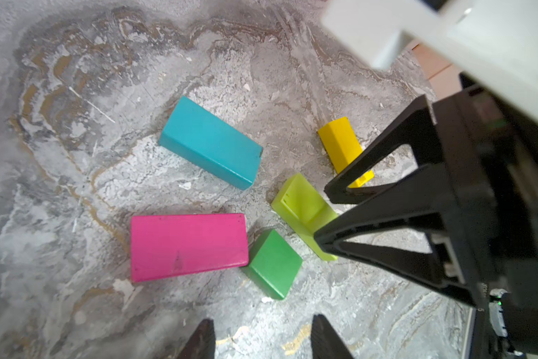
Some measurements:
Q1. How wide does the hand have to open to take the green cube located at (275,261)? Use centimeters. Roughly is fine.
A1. 3

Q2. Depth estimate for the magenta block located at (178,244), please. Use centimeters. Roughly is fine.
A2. 11

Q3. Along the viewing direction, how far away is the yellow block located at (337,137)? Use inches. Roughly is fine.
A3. 8

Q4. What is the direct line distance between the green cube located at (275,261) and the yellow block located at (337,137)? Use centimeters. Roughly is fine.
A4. 12

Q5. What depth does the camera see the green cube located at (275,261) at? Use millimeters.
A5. 142

